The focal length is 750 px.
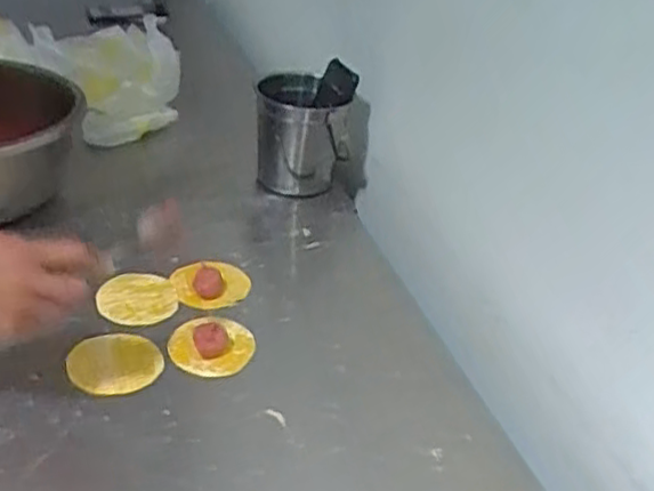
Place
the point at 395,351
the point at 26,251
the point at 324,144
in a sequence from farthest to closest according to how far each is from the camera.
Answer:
the point at 324,144
the point at 395,351
the point at 26,251

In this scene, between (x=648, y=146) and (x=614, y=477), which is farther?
(x=648, y=146)

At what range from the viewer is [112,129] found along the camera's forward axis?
101.7 centimetres

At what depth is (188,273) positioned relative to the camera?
805mm

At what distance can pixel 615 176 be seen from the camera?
2.312 ft

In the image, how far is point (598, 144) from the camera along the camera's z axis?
2.341ft

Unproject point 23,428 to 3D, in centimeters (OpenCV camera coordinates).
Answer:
(-25.4, 15.3, 62.6)

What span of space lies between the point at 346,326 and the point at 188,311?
15.9 cm

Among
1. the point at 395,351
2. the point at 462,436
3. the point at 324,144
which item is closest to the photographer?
the point at 462,436

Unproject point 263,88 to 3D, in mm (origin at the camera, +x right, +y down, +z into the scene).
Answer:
(-78, -192, 920)

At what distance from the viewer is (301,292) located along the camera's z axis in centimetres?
81.1

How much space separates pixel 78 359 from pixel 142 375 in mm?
62

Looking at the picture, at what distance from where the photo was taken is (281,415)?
0.663m

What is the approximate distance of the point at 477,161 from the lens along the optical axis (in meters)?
0.831

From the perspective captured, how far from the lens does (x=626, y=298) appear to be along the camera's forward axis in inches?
26.62

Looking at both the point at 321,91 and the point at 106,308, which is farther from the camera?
the point at 321,91

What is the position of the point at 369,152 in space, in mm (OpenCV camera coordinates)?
(55, -121, 975)

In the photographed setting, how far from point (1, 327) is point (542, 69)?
0.544 metres

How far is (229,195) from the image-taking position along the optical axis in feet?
3.372

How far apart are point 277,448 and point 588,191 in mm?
377

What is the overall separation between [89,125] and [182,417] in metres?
0.505

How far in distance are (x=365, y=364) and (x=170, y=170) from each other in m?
0.450

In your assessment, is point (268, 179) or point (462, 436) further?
point (268, 179)
